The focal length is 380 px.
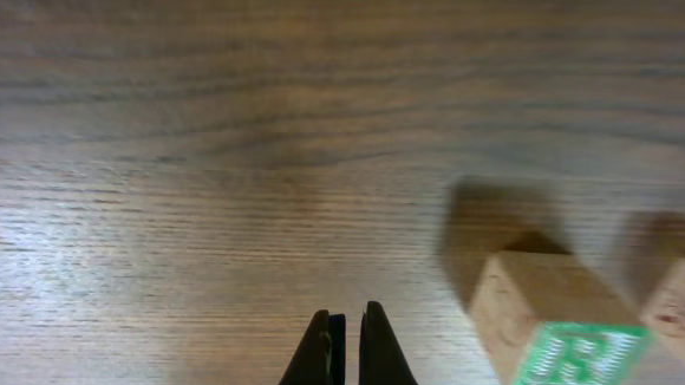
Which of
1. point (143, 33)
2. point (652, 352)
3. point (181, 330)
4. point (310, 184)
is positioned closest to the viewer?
point (143, 33)

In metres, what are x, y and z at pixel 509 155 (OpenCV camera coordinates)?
(0.047, -0.010, 0.108)

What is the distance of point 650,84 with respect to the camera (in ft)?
0.33

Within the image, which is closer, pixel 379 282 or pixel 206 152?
pixel 206 152

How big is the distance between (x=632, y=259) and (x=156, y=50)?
15.7 centimetres

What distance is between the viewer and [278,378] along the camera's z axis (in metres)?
0.14

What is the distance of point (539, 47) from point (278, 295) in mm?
103

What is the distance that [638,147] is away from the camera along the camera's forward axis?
0.11 m

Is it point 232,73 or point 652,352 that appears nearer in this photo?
point 232,73

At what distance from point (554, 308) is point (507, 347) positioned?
0.059 feet

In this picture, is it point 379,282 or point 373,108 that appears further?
point 379,282

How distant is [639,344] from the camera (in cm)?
9.9

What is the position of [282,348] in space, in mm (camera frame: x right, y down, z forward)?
(-22, 56, 137)

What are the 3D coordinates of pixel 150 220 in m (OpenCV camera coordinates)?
(-0.055, 0.008, 0.109)

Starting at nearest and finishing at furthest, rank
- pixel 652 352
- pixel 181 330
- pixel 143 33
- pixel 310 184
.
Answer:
pixel 143 33 → pixel 310 184 → pixel 181 330 → pixel 652 352

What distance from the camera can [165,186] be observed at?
0.10m

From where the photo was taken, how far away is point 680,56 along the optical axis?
0.324 ft

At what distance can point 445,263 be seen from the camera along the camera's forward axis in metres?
0.12

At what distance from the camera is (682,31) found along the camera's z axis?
0.314 ft

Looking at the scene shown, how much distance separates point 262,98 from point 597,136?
0.303 ft

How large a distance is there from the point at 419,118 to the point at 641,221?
8.3 cm

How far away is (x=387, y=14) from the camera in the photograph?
0.09 metres

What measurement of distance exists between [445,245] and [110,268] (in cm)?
10.4
